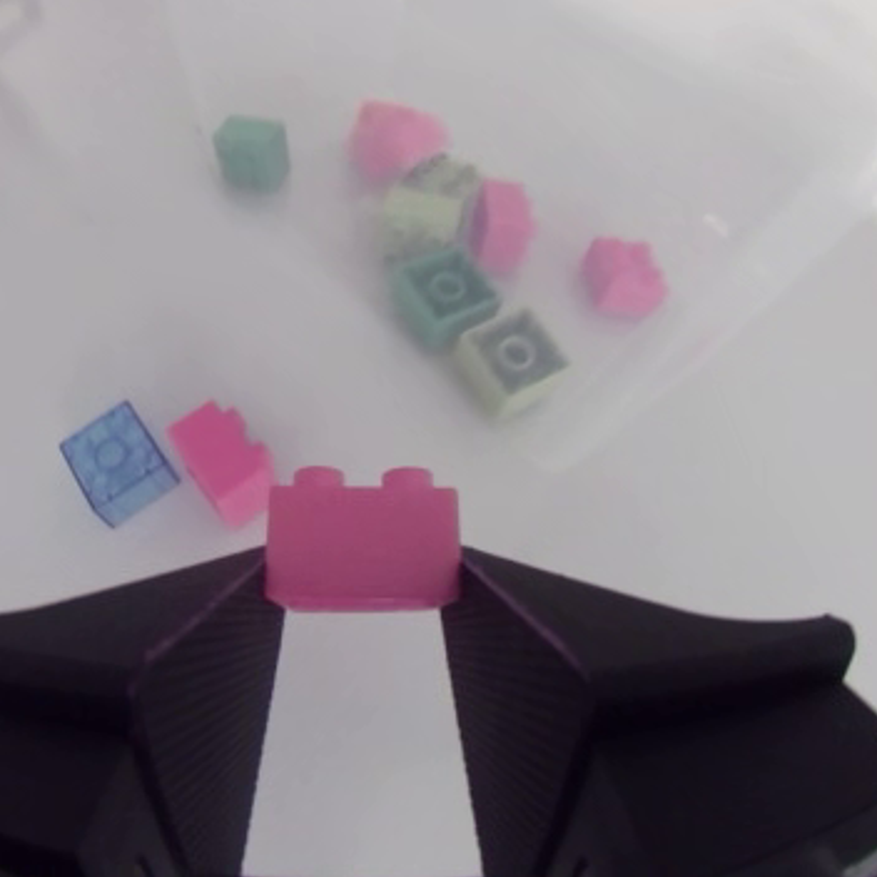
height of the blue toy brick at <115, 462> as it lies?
1.9 centimeters
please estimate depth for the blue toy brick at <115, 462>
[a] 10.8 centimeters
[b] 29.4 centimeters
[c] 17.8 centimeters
c
